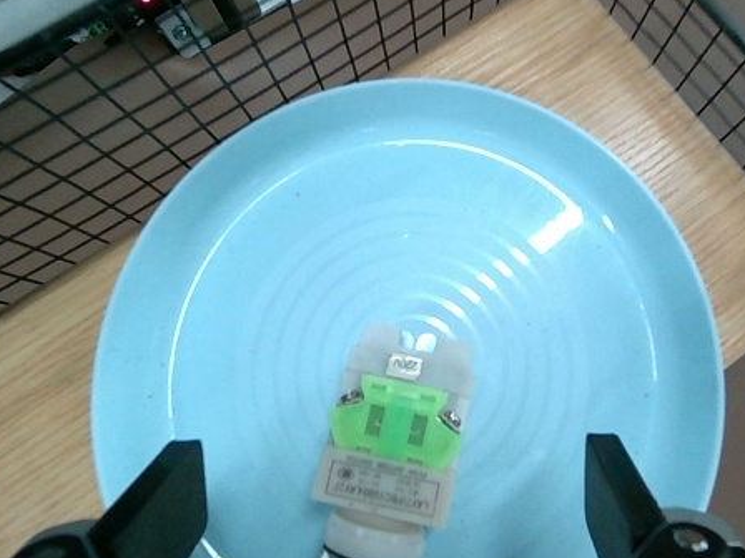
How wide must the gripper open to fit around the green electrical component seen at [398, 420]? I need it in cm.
I'd estimate 2.0 cm.
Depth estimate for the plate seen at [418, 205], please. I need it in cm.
The plate seen at [418, 205] sits about 22.4 cm away.
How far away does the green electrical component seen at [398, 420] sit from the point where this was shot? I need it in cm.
It's 17.4 cm away.
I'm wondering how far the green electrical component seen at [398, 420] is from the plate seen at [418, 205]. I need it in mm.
77 mm
